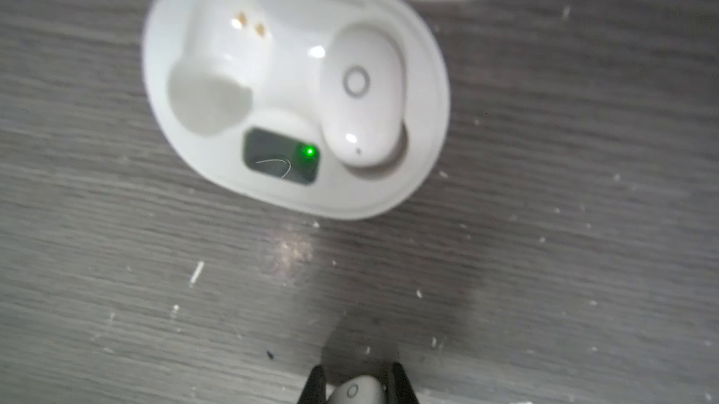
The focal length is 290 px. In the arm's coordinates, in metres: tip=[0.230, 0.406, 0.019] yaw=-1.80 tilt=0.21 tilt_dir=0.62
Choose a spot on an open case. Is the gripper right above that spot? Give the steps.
Open case: at (429, 88)
Going straight down, the gripper lands at: (353, 379)
Offset right in the picture ≈ 0.017 m
Offset up in the picture ≈ 0.082 m
Picture right, in the arm's axes = (cos(yaw), sin(yaw)) = (cos(-1.80), sin(-1.80)) = (-0.227, -0.974)
Picture up, in the arm's axes = (-sin(yaw), cos(yaw)) = (0.974, -0.227)
Move = offset right * picture right + offset up * picture up = 0.017 * (-0.227, -0.974) + 0.082 * (0.974, -0.227) = (0.076, -0.035) m
Target = tip + move = (0.230, 0.406) + (0.076, -0.035) = (0.306, 0.371) m
Length of the move = sqrt(0.076^2 + (-0.035)^2) = 0.084 m
Lined up (within 0.02 m)? 0.084 >= 0.02, so no
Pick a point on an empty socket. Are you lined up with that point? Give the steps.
Empty socket: at (213, 102)
Going straight down, the gripper lands at: (353, 379)
Offset right in the picture ≈ -0.024 m
Offset up in the picture ≈ 0.080 m
Picture right, in the arm's axes = (cos(yaw), sin(yaw)) = (cos(-1.80), sin(-1.80)) = (-0.227, -0.974)
Picture up, in the arm's axes = (-sin(yaw), cos(yaw)) = (0.974, -0.227)
Move = offset right * picture right + offset up * picture up = -0.024 * (-0.227, -0.974) + 0.080 * (0.974, -0.227) = (0.083, 0.005) m
Target = tip + move = (0.230, 0.406) + (0.083, 0.005) = (0.313, 0.411) m
Length of the move = sqrt(0.083^2 + 0.005^2) = 0.083 m
Lined up (within 0.02 m)? 0.083 >= 0.02, so no
